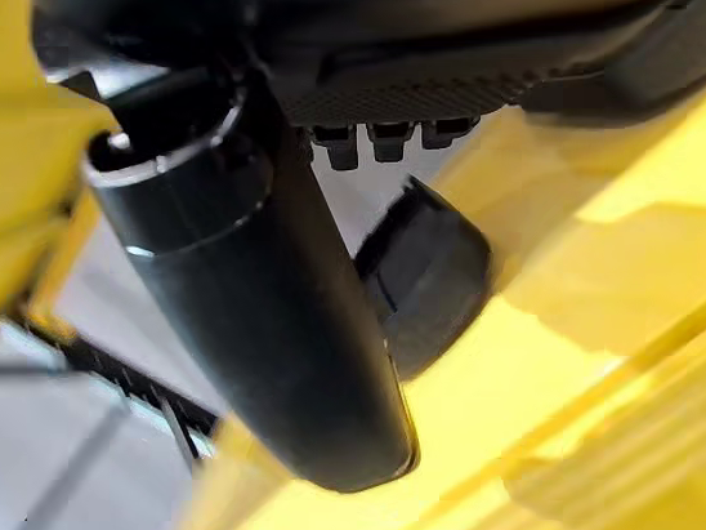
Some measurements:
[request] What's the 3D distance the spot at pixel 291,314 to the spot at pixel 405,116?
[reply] The Euclidean distance from the spot at pixel 291,314 to the spot at pixel 405,116 measures 1.5 inches.
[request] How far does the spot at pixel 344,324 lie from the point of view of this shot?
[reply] Relative to the camera, the spot at pixel 344,324 sits at a depth of 2.7 inches.
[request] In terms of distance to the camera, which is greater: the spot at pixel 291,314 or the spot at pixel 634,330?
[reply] Between the spot at pixel 291,314 and the spot at pixel 634,330, the one lying at greater depth is the spot at pixel 634,330.
